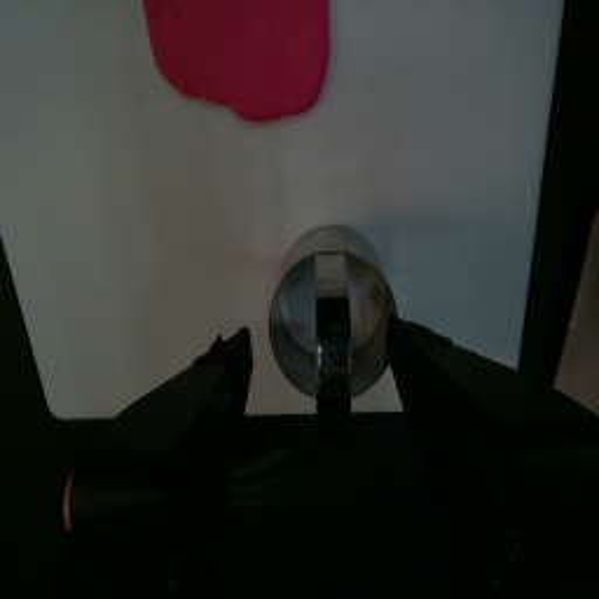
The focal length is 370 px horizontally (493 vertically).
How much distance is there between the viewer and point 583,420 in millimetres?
74

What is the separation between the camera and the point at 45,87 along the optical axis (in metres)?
0.187

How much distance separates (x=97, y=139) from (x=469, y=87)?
0.189 metres

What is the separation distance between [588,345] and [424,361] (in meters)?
0.150

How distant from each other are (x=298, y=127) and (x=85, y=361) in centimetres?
16.8

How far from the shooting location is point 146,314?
0.216 m

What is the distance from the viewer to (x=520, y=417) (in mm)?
76

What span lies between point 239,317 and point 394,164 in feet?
0.344

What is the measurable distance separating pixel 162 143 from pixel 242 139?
42 mm

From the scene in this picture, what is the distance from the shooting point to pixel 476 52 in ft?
0.559

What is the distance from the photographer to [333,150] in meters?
0.186

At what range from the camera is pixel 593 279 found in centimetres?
18.8

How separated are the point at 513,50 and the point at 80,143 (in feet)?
0.717

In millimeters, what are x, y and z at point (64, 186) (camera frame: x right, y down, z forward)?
(-128, -47, 199)

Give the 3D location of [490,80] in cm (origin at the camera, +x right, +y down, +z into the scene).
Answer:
(9.2, -7.8, 17.3)

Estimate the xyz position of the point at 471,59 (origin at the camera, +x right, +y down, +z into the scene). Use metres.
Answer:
(0.082, -0.085, 0.171)

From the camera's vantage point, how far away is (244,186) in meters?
0.194

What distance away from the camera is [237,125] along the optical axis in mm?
185
